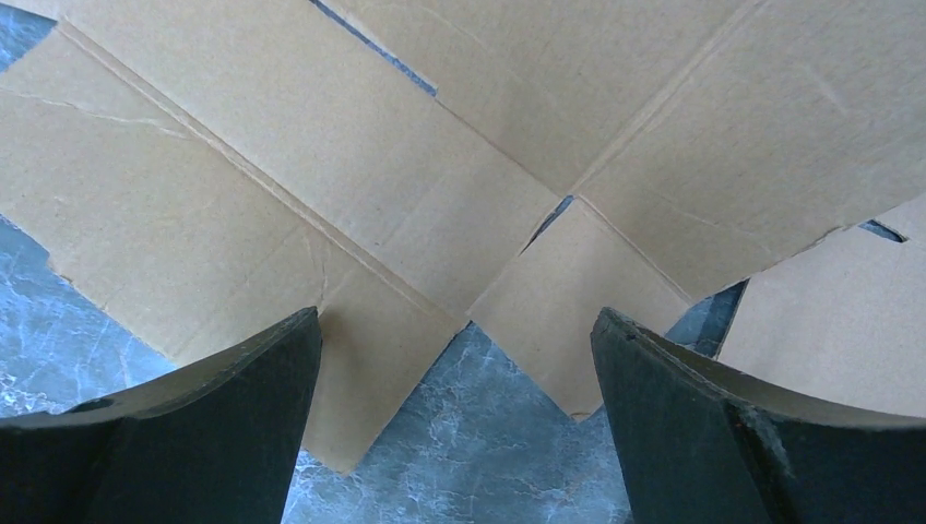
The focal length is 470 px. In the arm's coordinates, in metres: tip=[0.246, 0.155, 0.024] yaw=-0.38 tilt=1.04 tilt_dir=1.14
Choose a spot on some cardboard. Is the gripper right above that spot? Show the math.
Cardboard: at (259, 182)
Spot straight below the gripper: (452, 318)
Gap right in the image ≈ -0.069 m
Gap up in the image ≈ 0.048 m
Image right, in the arm's axes = (cos(yaw), sin(yaw)) = (cos(-0.38), sin(-0.38)) = (0.929, -0.371)
Image up, in the arm's axes = (-sin(yaw), cos(yaw)) = (0.371, 0.929)
Move = gap right × image right + gap up × image up = -0.069 × (0.929, -0.371) + 0.048 × (0.371, 0.929) = (-0.046, 0.070) m
Target = tip + move = (0.246, 0.155) + (-0.046, 0.070) = (0.200, 0.225) m
Length of the move = √((-0.046)² + 0.070²) = 0.084 m
Lined up (within 0.02 m)? 0.084 ≥ 0.02, so no
